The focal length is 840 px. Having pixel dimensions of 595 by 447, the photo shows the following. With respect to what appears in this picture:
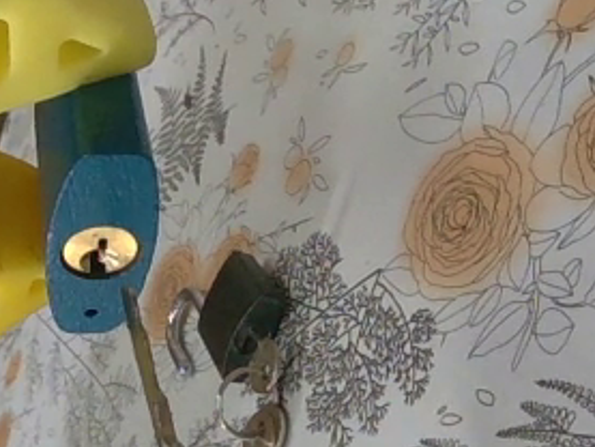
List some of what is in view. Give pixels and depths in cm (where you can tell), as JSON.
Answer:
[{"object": "small black padlock", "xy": [243, 306], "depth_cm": 25.1}, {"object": "key", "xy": [153, 387]}, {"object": "ring", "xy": [254, 428]}]

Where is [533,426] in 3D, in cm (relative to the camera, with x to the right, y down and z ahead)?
(4.6, 4.0, 17.2)

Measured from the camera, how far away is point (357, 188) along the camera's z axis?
248 millimetres

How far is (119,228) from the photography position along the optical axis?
0.361ft

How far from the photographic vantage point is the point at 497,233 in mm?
198

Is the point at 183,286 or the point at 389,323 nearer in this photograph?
the point at 389,323

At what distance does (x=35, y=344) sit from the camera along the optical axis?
1.422ft

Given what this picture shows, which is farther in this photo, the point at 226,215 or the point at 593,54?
the point at 226,215

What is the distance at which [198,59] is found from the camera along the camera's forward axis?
379 mm

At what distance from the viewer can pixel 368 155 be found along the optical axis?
0.815 feet

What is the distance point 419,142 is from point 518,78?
0.032m

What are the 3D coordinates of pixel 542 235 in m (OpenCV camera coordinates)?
(0.052, 0.003, 0.188)

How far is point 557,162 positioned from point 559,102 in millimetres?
15

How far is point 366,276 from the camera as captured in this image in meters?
0.231

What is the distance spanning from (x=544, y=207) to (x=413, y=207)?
4.2cm

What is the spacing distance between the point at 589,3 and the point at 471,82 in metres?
0.034

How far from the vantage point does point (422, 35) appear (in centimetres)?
24.7
